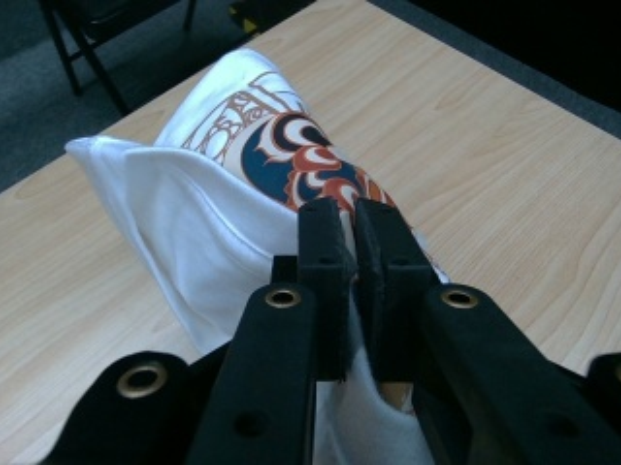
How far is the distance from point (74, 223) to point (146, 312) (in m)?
0.099

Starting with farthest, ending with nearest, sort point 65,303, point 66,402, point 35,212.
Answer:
point 35,212 → point 65,303 → point 66,402

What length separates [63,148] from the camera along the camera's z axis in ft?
3.782

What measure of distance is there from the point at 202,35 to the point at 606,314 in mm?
1395

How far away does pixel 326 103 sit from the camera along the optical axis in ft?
1.230

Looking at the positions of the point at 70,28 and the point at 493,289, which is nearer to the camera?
the point at 493,289

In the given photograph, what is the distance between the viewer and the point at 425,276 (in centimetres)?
7.7

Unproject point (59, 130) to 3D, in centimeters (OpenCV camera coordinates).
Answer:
(-71.6, -29.1, 118.5)

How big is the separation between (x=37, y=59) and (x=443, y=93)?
1.457 metres

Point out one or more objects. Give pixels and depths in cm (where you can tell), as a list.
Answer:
- white cloth [191, 210]
- light wooden worktop [530, 185]: 33.0 cm

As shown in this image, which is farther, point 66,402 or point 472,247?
point 472,247

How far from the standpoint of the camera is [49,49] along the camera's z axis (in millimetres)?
1365

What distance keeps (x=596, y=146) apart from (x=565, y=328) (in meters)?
0.167

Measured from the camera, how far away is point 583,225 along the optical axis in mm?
313

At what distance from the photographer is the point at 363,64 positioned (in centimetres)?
39.8

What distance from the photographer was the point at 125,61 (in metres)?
1.303

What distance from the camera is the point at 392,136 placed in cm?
35.5

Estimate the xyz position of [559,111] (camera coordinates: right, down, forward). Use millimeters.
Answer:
(217, -106, 364)
